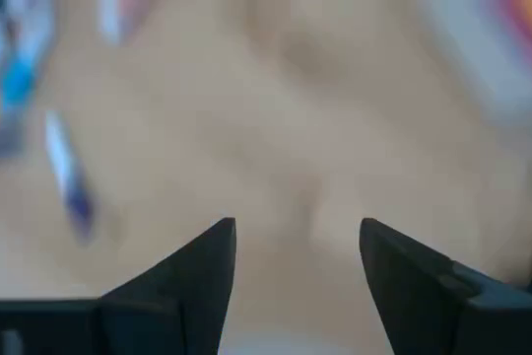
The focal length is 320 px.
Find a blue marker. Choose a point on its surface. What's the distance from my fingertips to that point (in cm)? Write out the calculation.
Where the fingertips would meet: pixel (304, 231), depth ≈ 10.9 cm
Blue marker: pixel (65, 166), depth ≈ 24.9 cm
Forward = object depth - fingertip depth = 24.9 - 10.9 = 14.0 cm
Right of the fingertips ≈ -17.3 cm
Down from the fingertips ≈ -2.7 cm
Distance = √(forward² + right² + down²) = √(14.0² + (-17.3)² + (-2.7)²) = 22.4 cm
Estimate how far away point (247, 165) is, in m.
0.262
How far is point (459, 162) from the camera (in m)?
0.279
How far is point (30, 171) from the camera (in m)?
0.246
